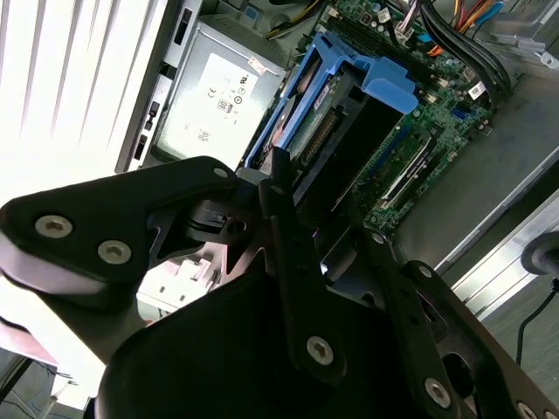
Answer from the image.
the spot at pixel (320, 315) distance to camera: 72 mm.
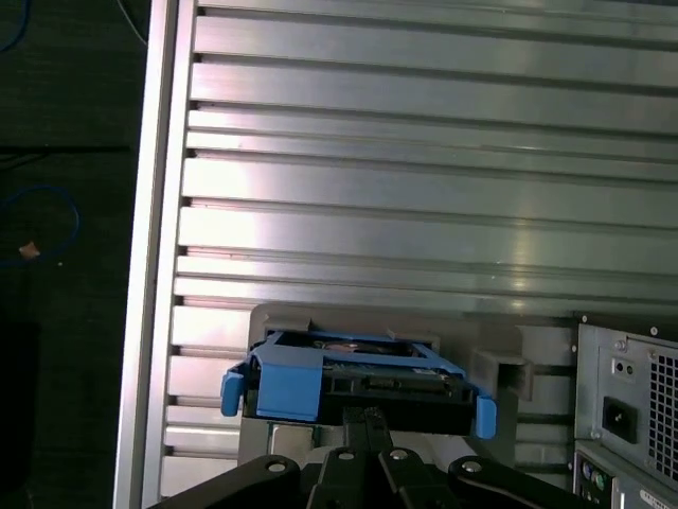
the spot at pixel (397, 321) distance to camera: 336 mm.
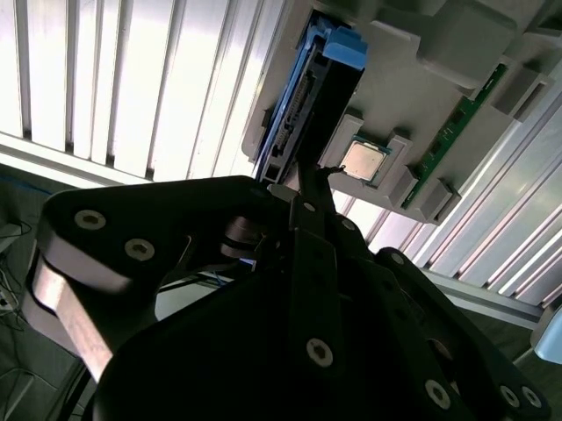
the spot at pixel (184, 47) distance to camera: 278 mm.
